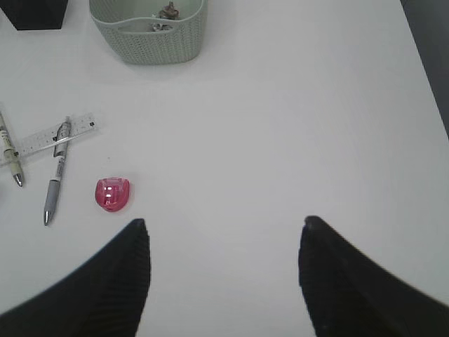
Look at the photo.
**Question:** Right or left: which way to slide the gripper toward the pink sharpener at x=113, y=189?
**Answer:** Hmm, left.

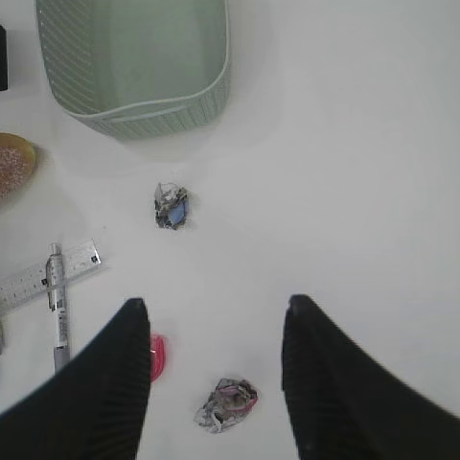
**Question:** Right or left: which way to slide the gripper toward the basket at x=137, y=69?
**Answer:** Hmm, left.

